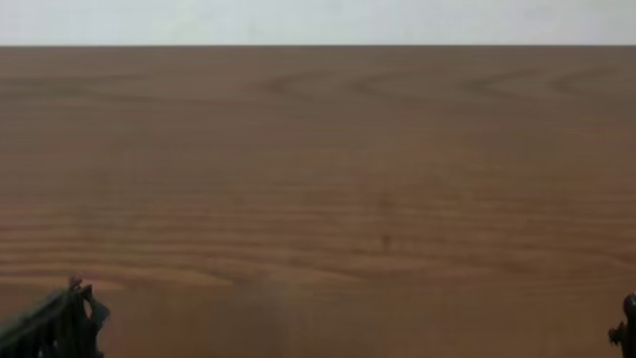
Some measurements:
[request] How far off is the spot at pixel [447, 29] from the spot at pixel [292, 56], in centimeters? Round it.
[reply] Looks like 17 centimeters.
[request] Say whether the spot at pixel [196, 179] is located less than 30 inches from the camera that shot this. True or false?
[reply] true
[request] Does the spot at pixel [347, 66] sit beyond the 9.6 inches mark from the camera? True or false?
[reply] true
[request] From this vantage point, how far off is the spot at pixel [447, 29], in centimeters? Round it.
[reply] Depth: 58 centimeters.
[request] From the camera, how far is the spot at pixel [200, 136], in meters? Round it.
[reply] The spot at pixel [200, 136] sits about 0.45 meters away.
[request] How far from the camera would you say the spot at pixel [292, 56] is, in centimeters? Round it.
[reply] About 58 centimeters.
